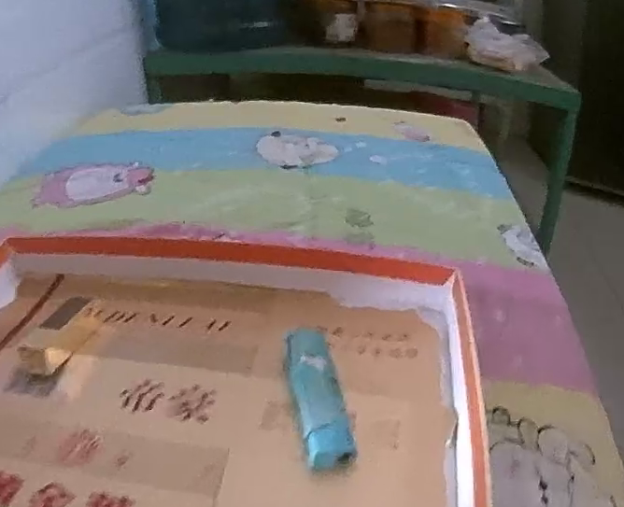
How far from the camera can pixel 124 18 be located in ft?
3.03

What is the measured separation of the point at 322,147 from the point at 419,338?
0.32 m

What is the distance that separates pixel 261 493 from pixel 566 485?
0.15 m

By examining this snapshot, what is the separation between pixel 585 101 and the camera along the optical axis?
1.85m

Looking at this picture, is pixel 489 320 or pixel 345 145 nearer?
pixel 489 320

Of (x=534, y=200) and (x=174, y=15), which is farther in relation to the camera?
(x=534, y=200)

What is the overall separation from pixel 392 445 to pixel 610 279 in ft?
4.90

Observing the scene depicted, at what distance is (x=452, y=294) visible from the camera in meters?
0.34

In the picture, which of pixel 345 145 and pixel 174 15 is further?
pixel 174 15

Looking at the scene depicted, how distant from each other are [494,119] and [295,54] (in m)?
1.33

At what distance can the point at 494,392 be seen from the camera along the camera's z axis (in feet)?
0.99

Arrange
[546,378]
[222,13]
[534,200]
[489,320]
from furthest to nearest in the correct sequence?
[534,200] > [222,13] > [489,320] > [546,378]

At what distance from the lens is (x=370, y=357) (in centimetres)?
31.4

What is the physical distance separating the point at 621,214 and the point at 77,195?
1.96m

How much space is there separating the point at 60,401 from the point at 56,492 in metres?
0.06

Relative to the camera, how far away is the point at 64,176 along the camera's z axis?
21.32 inches

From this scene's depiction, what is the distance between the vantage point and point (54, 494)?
220mm

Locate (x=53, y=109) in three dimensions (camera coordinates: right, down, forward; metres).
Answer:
(-0.307, -0.198, 0.668)

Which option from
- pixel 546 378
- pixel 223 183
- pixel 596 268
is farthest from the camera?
pixel 596 268

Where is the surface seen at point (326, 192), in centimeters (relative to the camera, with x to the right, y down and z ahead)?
(1.4, -5.3, 50.5)

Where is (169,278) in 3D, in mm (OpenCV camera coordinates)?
(-92, 16, 367)

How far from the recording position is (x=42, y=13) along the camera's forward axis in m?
0.63

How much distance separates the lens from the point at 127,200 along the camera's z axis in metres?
0.48
